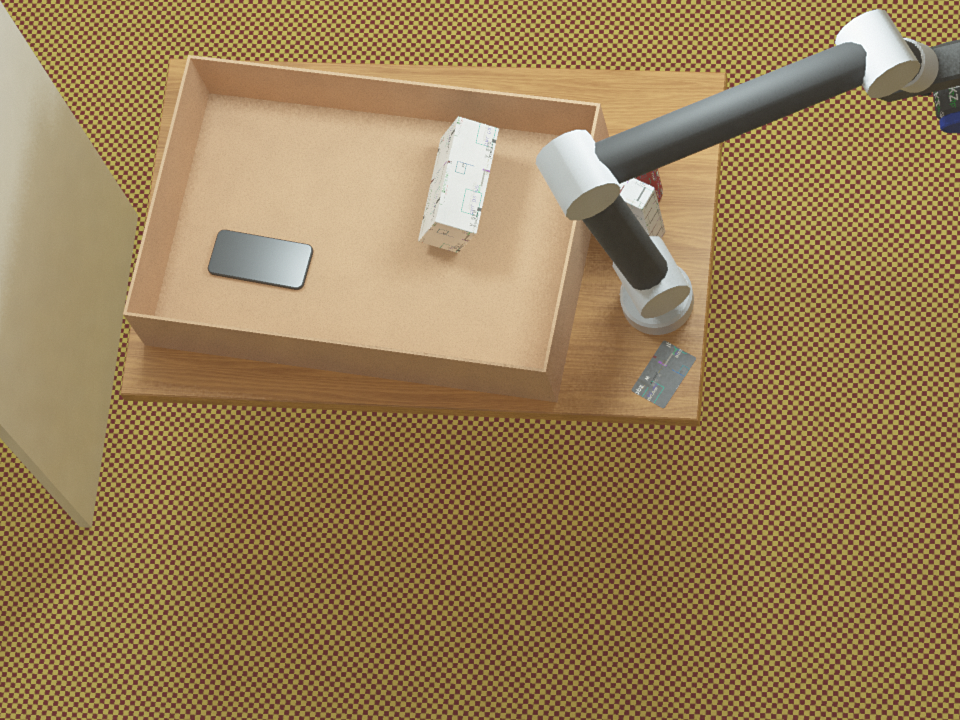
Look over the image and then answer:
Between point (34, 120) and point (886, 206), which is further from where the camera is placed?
point (886, 206)

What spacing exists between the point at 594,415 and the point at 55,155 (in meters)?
1.010

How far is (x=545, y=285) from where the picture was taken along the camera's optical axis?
14.461 feet

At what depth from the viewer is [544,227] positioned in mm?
4439

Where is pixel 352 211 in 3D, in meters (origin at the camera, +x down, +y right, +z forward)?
(-0.211, -0.181, 4.493)

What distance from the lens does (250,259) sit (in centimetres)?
448.2

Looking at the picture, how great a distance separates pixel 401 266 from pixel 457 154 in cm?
18.6

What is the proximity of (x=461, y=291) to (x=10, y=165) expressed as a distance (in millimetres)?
708

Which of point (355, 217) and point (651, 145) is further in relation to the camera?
point (355, 217)

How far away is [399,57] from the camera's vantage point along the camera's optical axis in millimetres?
5281

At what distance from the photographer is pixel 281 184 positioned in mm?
4526

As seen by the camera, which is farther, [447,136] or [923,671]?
[923,671]

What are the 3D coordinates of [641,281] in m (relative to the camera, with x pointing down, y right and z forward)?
(-0.105, 0.216, 4.217)

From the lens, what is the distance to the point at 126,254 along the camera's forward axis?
204.55 inches

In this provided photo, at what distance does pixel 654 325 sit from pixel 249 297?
23.02 inches

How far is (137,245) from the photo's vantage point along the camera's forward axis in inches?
206.02

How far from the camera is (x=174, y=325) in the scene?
436.2cm
